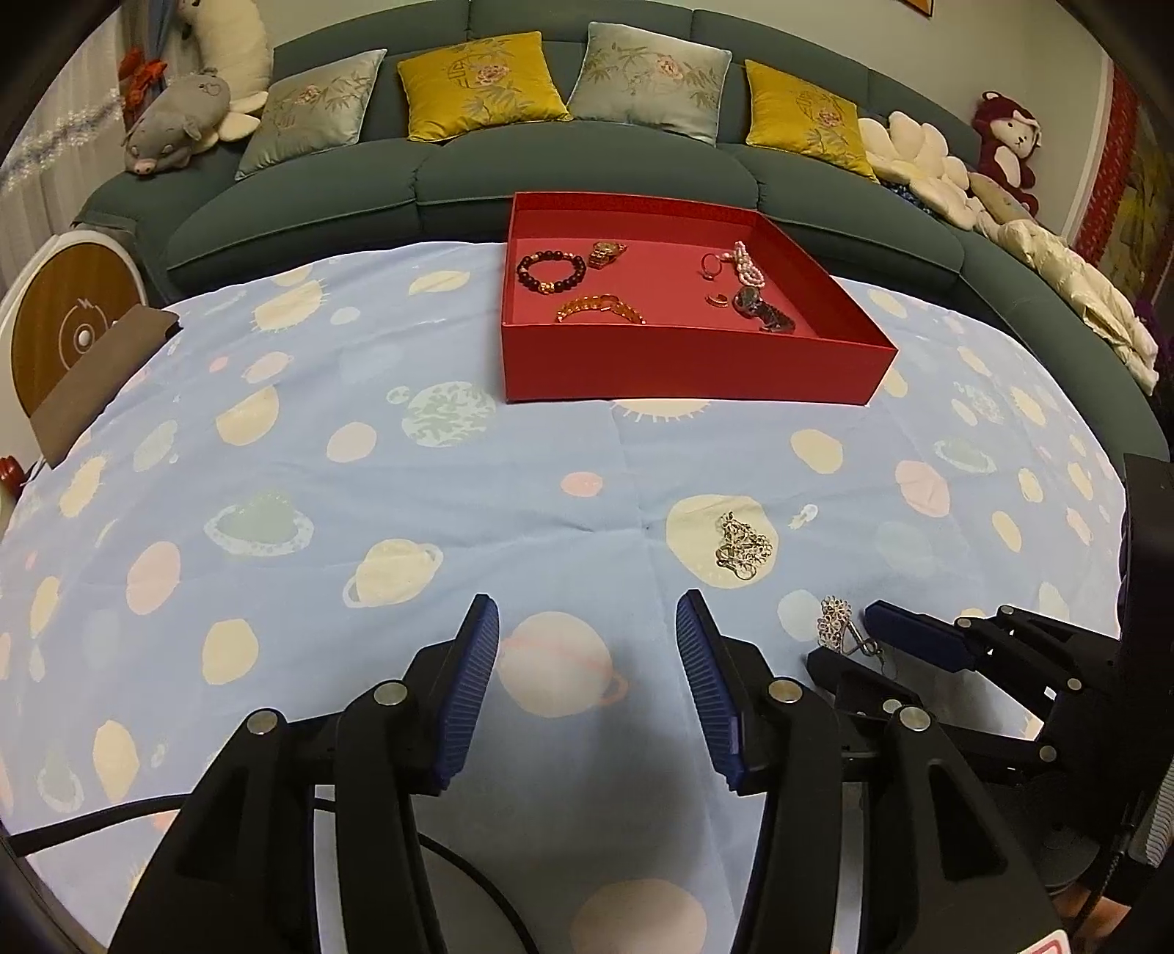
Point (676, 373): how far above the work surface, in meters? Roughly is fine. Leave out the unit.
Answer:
0.02
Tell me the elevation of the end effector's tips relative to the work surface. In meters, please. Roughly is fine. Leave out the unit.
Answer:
0.04
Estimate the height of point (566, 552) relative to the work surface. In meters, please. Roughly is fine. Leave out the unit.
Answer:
0.00
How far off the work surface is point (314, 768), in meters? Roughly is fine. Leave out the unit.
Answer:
0.08
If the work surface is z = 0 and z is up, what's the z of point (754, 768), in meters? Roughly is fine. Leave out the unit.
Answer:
0.09
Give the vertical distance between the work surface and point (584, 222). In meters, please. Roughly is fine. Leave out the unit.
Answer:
0.02
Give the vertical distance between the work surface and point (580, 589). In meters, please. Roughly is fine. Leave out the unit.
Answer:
0.00
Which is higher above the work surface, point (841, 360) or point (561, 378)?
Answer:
point (841, 360)
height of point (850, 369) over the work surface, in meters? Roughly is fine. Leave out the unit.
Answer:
0.03
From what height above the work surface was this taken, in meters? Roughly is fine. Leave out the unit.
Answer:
0.17
